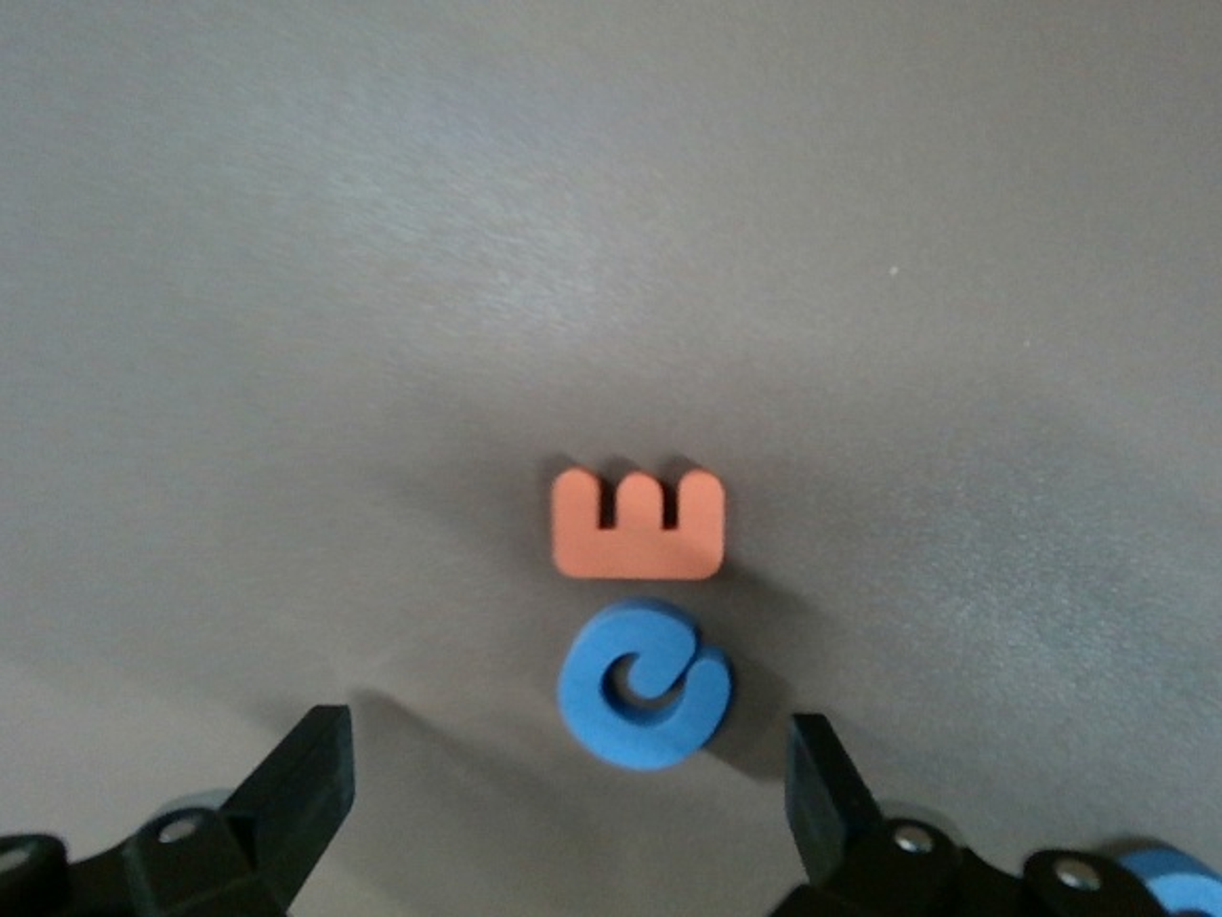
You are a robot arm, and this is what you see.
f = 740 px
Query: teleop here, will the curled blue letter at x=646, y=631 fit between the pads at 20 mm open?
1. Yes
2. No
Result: 2. No
